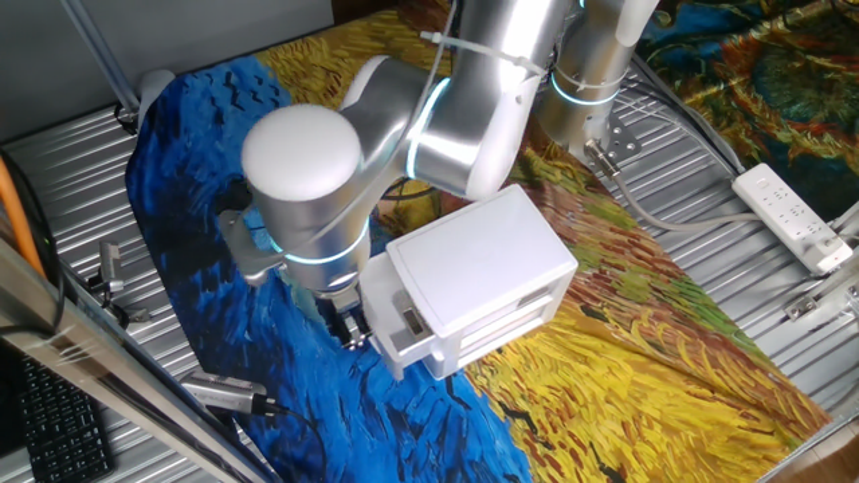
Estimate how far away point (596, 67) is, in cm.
102.1
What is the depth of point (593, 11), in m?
0.942
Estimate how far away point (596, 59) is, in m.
1.008
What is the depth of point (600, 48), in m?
0.989
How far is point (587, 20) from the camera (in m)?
0.973
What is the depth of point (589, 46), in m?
0.995
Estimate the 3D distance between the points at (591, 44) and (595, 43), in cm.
0.8
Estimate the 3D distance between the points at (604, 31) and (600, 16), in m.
0.027
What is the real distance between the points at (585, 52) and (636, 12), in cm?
11.9
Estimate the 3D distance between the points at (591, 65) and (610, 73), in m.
0.038
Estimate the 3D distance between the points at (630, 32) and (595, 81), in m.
0.111
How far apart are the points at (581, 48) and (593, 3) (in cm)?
9.2
